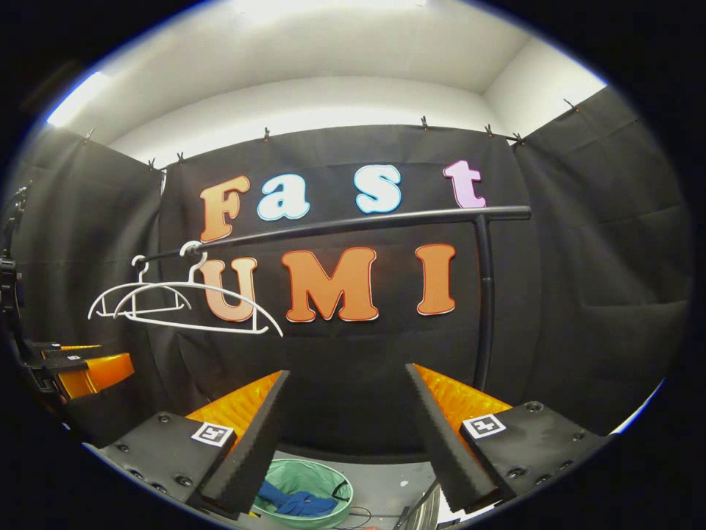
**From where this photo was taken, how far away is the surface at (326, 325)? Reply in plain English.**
In this image, the depth of the surface at (326, 325) is roughly 899 millimeters.

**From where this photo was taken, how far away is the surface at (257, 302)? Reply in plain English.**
In this image, the depth of the surface at (257, 302) is roughly 921 millimeters.

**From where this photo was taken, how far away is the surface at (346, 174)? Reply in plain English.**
In this image, the depth of the surface at (346, 174) is roughly 952 millimeters.

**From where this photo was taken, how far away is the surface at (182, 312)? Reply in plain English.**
In this image, the depth of the surface at (182, 312) is roughly 894 millimeters.

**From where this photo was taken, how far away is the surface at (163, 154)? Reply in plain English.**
In this image, the depth of the surface at (163, 154) is roughly 872 millimeters.

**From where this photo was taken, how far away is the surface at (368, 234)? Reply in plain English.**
In this image, the depth of the surface at (368, 234) is roughly 918 millimeters.

